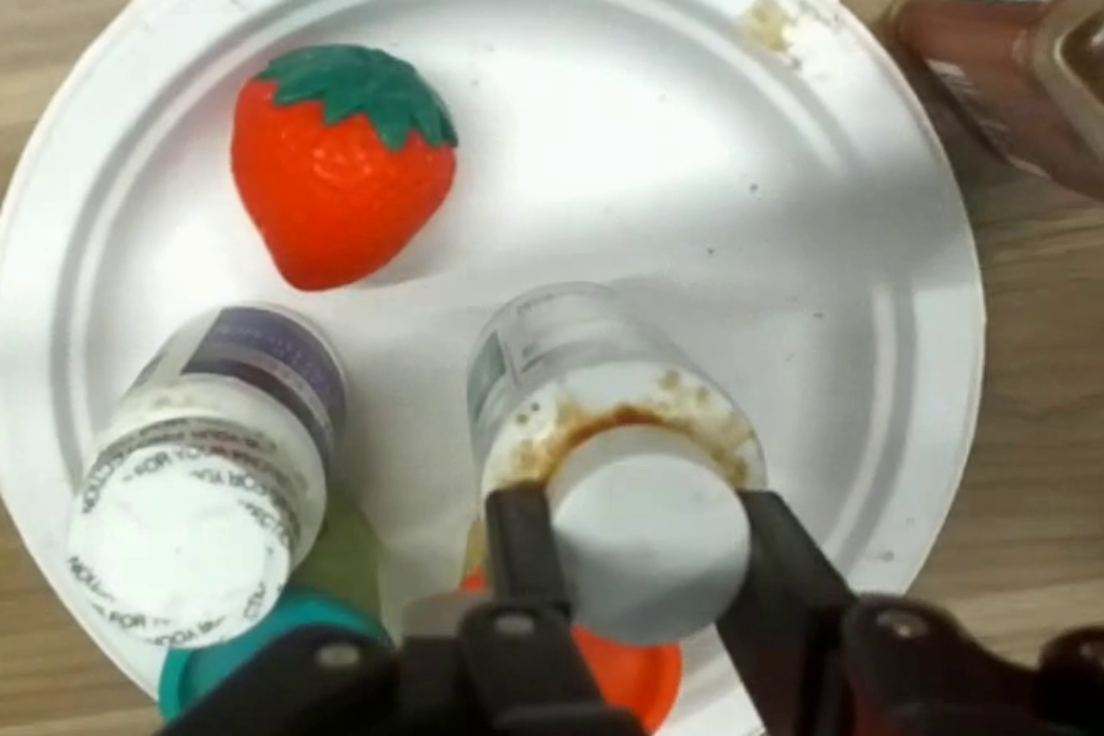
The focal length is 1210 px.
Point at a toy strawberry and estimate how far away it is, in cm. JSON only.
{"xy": [343, 139], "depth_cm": 22.4}
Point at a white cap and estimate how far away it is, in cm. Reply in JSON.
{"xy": [652, 533], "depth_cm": 15.6}
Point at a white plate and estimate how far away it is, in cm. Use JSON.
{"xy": [704, 164], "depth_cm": 26.5}
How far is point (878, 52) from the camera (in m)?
0.24
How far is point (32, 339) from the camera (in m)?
0.26
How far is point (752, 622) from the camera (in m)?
0.16
